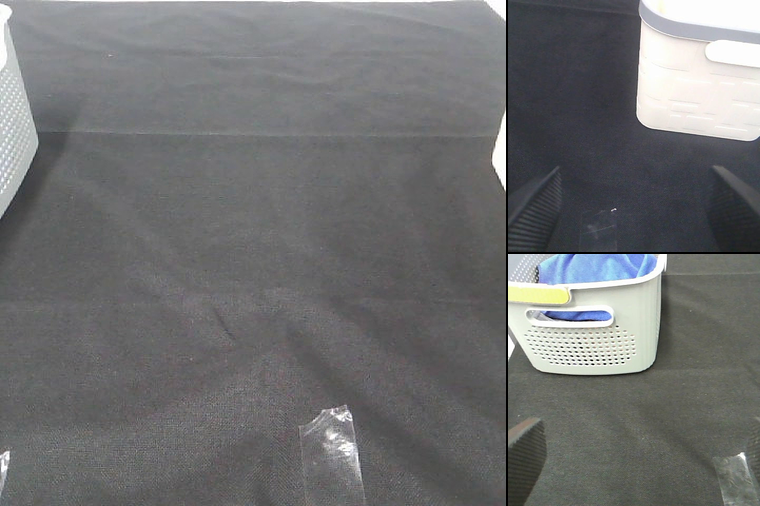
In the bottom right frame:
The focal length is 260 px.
hmm, the pale grey perforated plastic basket near (590, 343)... left of my hand or right? Answer: Easy: left.
Tool tip moves 60 centimetres along its heading. Still short of the pale grey perforated plastic basket near (590, 343) afterwards? Answer: nope
